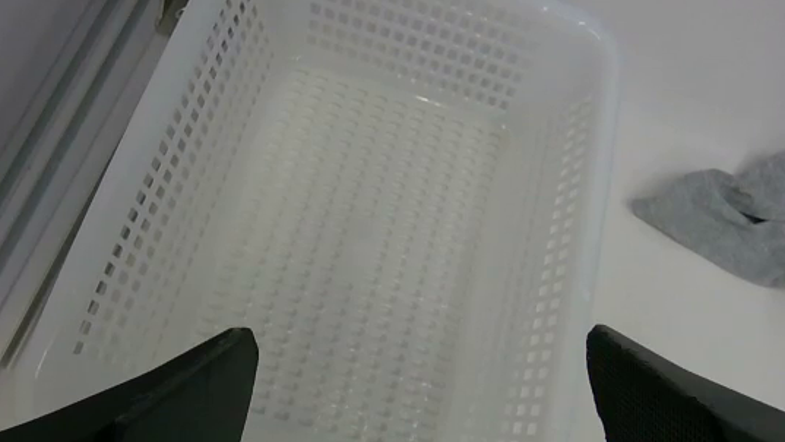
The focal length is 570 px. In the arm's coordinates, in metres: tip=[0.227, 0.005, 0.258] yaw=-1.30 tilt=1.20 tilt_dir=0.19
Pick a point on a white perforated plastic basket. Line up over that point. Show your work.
White perforated plastic basket: pixel (581, 25)
Where the gripper would land: (344, 411)
Gap right in the image ≈ 0.137 m
Gap up in the image ≈ 0.242 m
Image right, in the arm's axes = (cos(yaw), sin(yaw)) = (cos(-1.30), sin(-1.30)) = (0.267, -0.964)
Image up, in the arm's axes = (-sin(yaw), cos(yaw)) = (0.964, 0.267)
Move = gap right * image right + gap up * image up = 0.137 * (0.267, -0.964) + 0.242 * (0.964, 0.267) = (0.270, -0.067) m
Target = tip + move = (0.227, 0.005) + (0.270, -0.067) = (0.497, -0.062) m
Distance to move = sqrt(0.270^2 + (-0.067)^2) = 0.278 m
Lined up before moving (within 0.02 m)? 0.278 >= 0.02, so no
